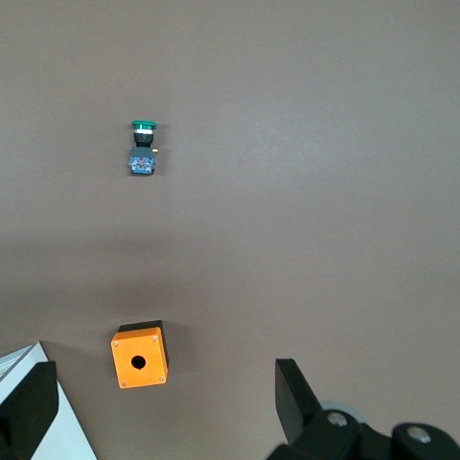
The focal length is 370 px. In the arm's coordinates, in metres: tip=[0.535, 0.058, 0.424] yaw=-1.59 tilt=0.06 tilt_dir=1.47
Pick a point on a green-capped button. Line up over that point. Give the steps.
Green-capped button: pixel (142, 149)
Where the gripper would land: (197, 238)
Offset right in the picture ≈ -0.081 m
Offset up in the picture ≈ 0.137 m
Picture right, in the arm's axes = (cos(yaw), sin(yaw)) = (cos(-1.59), sin(-1.59)) = (-0.019, -1.000)
Picture up, in the arm's axes = (-sin(yaw), cos(yaw)) = (1.000, -0.019)
Move = offset right * picture right + offset up * picture up = -0.081 * (-0.019, -1.000) + 0.137 * (1.000, -0.019) = (0.139, 0.078) m
Target = tip + move = (0.535, 0.058) + (0.139, 0.078) = (0.674, 0.136) m
Length of the move = sqrt(0.139^2 + 0.078^2) = 0.159 m
Lined up before moving (within 0.02 m)? 0.159 >= 0.02, so no
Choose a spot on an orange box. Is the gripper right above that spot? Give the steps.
Orange box: pixel (139, 356)
Where the gripper would land: (197, 238)
Offset right in the picture ≈ -0.090 m
Offset up in the picture ≈ -0.176 m
Picture right, in the arm's axes = (cos(yaw), sin(yaw)) = (cos(-1.59), sin(-1.59)) = (-0.019, -1.000)
Picture up, in the arm's axes = (-sin(yaw), cos(yaw)) = (1.000, -0.019)
Move = offset right * picture right + offset up * picture up = -0.090 * (-0.019, -1.000) + (-0.176) * (1.000, -0.019) = (-0.174, 0.093) m
Target = tip + move = (0.535, 0.058) + (-0.174, 0.093) = (0.361, 0.151) m
Length of the move = sqrt((-0.174)^2 + 0.093^2) = 0.197 m
Lined up (within 0.02 m)? 0.197 >= 0.02, so no
